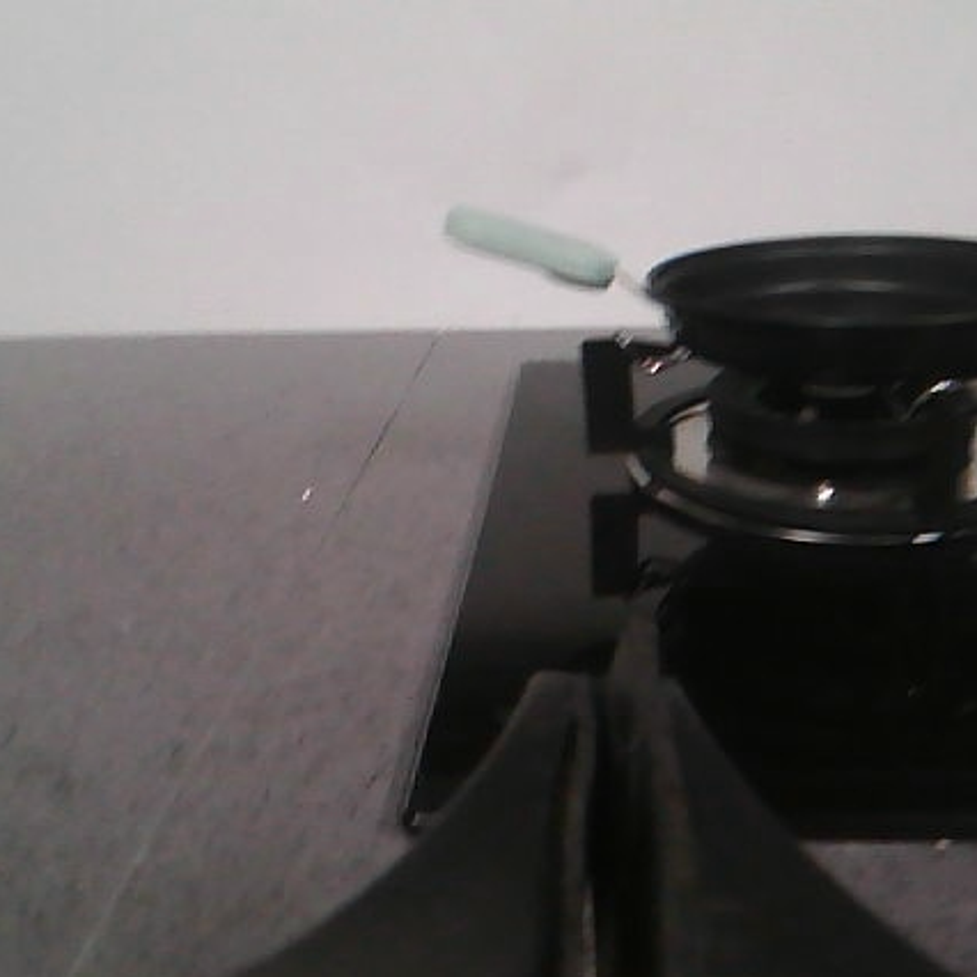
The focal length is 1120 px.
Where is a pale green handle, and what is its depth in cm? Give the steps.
Position in the image: (485, 230)
Endpoints: (448, 218), (616, 274)
Span in pixels = √((616 − 448)² + (274 − 218)²) = 177 px
Real span ≈ 6.4 cm
Depth = focal length × real span / span in pixels = 1120 × 6.4 / 177 = 40.5 cm
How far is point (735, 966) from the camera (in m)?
0.065
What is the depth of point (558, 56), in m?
0.672
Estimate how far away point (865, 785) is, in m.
0.283
